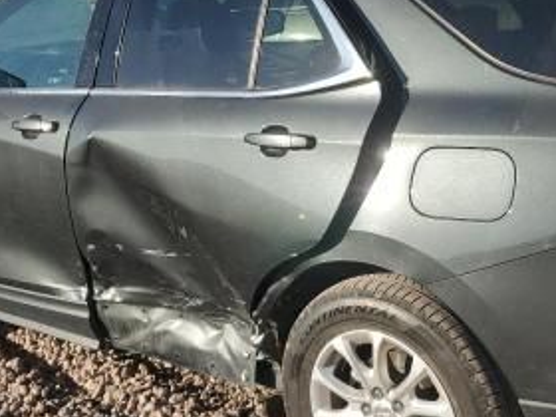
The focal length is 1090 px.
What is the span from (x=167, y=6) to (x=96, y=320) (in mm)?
1131

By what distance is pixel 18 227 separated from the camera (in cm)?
403

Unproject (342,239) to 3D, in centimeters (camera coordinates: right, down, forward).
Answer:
(18, 8, 298)

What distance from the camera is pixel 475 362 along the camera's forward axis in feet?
9.05

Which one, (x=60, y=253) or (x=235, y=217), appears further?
(x=60, y=253)

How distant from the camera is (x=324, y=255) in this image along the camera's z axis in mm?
3050

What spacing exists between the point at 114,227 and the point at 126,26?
2.30ft

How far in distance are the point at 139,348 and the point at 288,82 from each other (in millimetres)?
1159

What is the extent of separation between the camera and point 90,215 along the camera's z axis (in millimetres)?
3713

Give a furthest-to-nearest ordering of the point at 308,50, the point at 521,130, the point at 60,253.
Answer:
the point at 60,253 > the point at 308,50 > the point at 521,130

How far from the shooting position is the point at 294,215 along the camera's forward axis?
308 cm

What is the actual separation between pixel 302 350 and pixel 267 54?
2.99 ft

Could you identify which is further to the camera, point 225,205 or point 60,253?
point 60,253

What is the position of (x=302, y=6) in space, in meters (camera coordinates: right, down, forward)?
(0.07, -0.60, 3.24)

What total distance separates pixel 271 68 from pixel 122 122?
23.2 inches

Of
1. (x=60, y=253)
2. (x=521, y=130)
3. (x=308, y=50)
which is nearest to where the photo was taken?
(x=521, y=130)

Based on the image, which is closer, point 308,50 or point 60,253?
point 308,50

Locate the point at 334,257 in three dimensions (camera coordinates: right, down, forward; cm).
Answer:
(16, 14, 302)

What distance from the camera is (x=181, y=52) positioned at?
361 centimetres

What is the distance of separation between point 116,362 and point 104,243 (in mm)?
866

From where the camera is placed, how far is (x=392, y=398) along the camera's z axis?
9.79ft

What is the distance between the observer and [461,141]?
8.99 ft

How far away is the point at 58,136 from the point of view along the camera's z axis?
379cm
